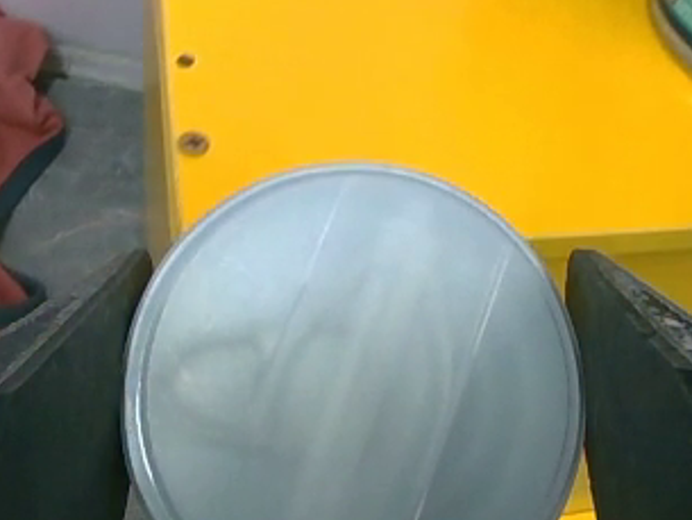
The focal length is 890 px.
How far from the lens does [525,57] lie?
0.925 ft

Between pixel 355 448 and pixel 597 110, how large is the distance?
0.18 metres

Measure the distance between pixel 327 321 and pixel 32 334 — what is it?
4.0 centimetres

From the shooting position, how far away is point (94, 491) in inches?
4.72

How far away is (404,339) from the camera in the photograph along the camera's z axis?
128 mm

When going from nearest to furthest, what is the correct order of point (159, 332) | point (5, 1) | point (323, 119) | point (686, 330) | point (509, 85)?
point (686, 330) → point (159, 332) → point (323, 119) → point (509, 85) → point (5, 1)

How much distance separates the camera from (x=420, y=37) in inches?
10.98

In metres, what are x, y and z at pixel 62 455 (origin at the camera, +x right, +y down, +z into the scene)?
(-0.033, 0.023, 0.108)

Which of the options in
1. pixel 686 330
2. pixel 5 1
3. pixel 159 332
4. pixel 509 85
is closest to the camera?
pixel 686 330

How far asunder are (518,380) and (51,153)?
57.9 centimetres

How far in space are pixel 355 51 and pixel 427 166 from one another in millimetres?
48

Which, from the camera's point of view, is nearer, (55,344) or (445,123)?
(55,344)

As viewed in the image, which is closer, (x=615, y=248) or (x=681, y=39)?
(x=615, y=248)

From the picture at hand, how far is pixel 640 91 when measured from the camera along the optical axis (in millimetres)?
282

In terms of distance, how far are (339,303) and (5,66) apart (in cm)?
56.8

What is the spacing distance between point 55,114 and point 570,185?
0.48 metres

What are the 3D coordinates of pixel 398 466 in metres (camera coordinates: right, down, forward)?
(0.007, 0.028, 0.124)

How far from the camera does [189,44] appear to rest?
10.20 inches

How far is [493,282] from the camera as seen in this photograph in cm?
13.1

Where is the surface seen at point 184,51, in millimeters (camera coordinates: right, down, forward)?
(-48, -62, 258)

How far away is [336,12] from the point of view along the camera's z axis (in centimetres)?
27.8

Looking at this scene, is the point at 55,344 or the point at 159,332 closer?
the point at 55,344

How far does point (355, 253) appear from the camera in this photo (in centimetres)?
13.1
